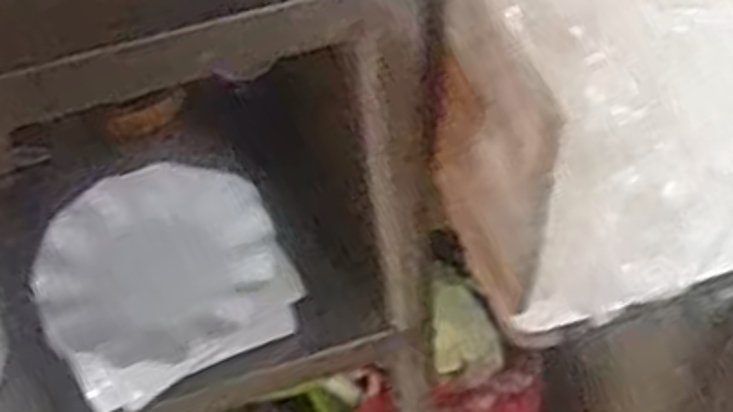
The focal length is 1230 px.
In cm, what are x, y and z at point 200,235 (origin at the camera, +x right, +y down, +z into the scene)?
(-15.2, 2.6, 114.0)

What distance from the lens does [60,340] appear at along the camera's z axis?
1.075 m

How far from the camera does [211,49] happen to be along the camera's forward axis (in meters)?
0.785

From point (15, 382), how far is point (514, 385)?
0.548m

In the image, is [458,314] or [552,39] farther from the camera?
[458,314]

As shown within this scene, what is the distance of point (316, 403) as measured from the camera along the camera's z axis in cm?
140.5

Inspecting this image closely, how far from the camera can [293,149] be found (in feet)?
3.791

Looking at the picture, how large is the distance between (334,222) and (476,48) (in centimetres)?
37.9

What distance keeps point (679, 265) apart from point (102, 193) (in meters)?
0.557

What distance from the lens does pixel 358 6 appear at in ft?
2.539

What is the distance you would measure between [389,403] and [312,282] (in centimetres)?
30.5

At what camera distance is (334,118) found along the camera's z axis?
3.746 feet

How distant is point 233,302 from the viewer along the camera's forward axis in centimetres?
110.4

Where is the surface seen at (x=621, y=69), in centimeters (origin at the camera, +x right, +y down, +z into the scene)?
(18.5, -9.9, 88.6)

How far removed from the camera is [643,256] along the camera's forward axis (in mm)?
841

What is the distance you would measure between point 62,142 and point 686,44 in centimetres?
57.4

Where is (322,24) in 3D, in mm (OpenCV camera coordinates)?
(-28, -116, 788)

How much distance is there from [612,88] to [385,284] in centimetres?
32.8

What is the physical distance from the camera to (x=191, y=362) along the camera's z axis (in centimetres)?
108.7

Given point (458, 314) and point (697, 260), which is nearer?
point (697, 260)
